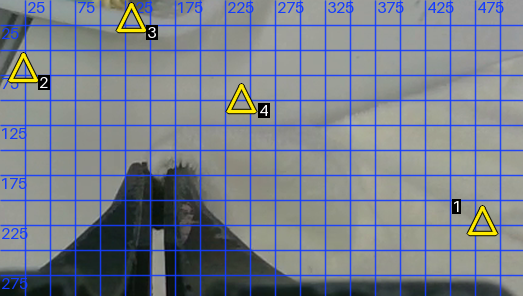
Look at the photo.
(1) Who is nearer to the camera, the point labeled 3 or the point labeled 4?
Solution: The closer one is the point labeled 3.
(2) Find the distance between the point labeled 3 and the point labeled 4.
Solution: Around 12.6 cm, point to point.
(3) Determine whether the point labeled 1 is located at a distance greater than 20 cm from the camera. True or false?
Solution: True
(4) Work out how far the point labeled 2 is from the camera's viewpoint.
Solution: About 44.4 cm.
